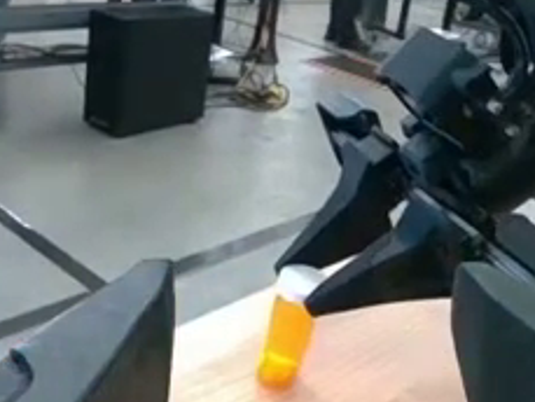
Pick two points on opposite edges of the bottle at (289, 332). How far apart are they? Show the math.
True size: about 6.5 cm
Edge pixels: (278, 386), (303, 267)
Apparent size = sqrt((303 - 278)^2 + (386 - 267)^2) = 122 px
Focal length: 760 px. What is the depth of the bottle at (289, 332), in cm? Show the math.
Distance from the camera = focal length * true size / apparent size = 760 * 6.5 / 122 = 40.5 cm
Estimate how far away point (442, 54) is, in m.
0.377
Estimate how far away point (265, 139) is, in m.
3.925
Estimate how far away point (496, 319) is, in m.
0.090
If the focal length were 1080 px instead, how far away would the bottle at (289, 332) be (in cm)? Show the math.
Distance from the camera = focal length * true size / apparent size = 1080 * 6.5 / 122 = 57.5 cm
